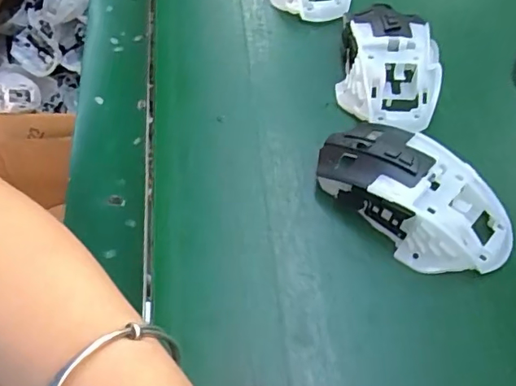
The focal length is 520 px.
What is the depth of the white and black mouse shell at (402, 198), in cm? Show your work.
Edge pixels: (345, 131), (496, 270)
Physical size ≈ 11.7 cm
Size in the image = √((496 − 345)² + (270 − 131)²) = 205 px
Distance = focal length × physical size / size in the image = 520 × 11.7 / 205 = 29.7 cm
